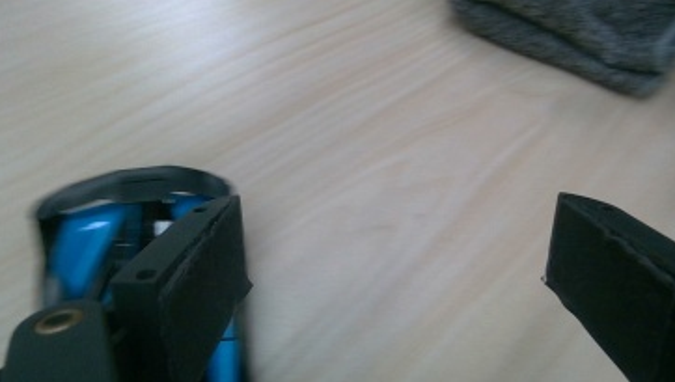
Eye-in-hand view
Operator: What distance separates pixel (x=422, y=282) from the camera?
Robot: About 17.4 centimetres.
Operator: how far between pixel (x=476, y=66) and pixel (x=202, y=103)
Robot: About 16.2 centimetres.
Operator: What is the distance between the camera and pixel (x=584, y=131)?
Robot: About 22.4 centimetres.
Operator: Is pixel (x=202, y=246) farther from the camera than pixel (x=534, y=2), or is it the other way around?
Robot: Pixel (x=534, y=2).
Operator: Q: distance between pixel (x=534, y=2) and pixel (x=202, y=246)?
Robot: About 24.1 centimetres.
